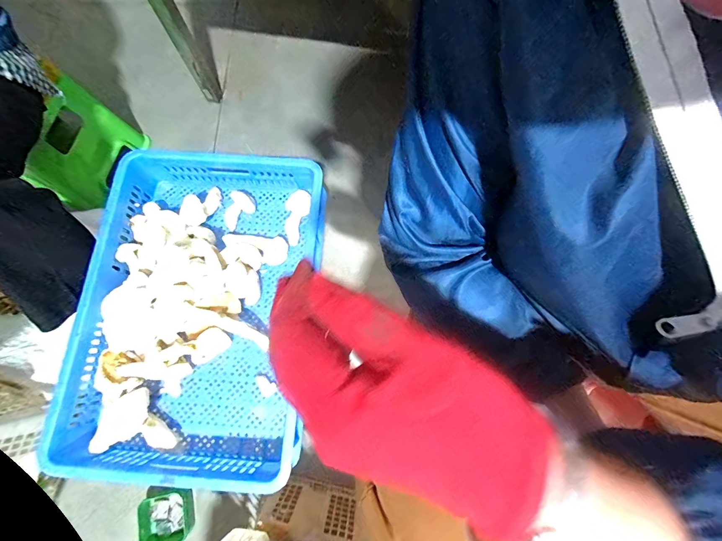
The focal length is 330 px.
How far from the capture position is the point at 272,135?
1.113 meters

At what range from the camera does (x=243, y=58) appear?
1084mm

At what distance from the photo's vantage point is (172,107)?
112.6 centimetres

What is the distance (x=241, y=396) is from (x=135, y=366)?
195 millimetres

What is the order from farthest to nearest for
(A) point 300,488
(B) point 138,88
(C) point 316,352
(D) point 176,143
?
(D) point 176,143 > (B) point 138,88 > (A) point 300,488 > (C) point 316,352

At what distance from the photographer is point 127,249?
657 millimetres

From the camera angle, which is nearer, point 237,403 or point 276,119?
point 237,403

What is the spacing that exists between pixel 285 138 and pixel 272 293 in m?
0.665

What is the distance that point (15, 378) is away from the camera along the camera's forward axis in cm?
66.5

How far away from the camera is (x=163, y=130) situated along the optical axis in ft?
3.724

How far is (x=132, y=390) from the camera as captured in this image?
1.957 ft

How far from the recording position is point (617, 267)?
0.188 m

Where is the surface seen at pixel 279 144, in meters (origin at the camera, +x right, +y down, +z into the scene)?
(-0.278, -0.432, 1.123)

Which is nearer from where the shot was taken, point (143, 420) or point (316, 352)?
point (316, 352)

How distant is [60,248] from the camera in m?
0.580

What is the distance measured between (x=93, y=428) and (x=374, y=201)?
2.572 ft

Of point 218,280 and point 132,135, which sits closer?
point 218,280

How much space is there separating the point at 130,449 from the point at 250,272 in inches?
15.29

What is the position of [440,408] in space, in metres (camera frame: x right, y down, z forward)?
(0.029, 0.050, 0.117)

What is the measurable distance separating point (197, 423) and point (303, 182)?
1.712 ft

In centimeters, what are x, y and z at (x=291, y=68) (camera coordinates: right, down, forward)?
(-24.2, -70.6, 114.2)

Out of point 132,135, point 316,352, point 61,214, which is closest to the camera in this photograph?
point 316,352

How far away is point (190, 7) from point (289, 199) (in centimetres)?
81.2
